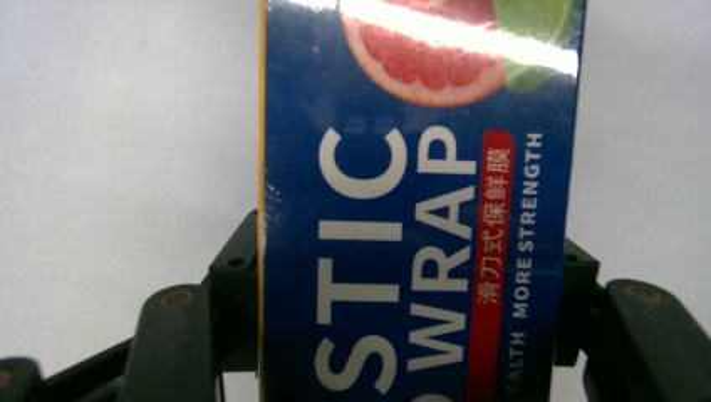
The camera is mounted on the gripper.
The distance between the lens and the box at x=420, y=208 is 5.4 cm.
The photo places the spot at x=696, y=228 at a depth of 12.0 cm.
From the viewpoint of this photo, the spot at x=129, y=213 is 11.4 cm away.
